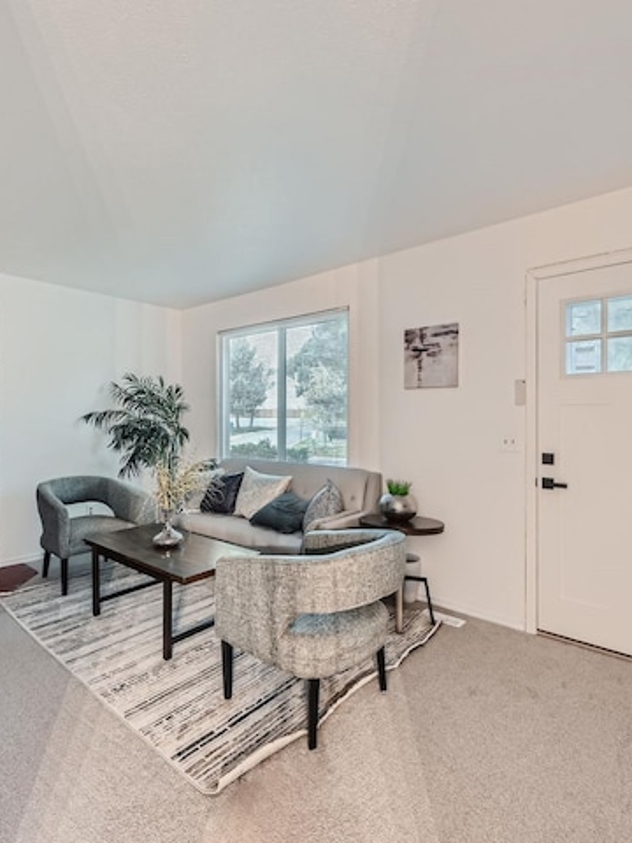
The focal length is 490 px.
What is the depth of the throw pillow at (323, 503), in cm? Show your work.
Edge pixels: (339, 489), (303, 531)
True size ≈ 38.3 cm
Apparent size = √((339 - 303)² + (531 - 489)²) = 55 px
Depth = focal length · true size / apparent size = 490 · 38.3 / 55 = 341.2 cm
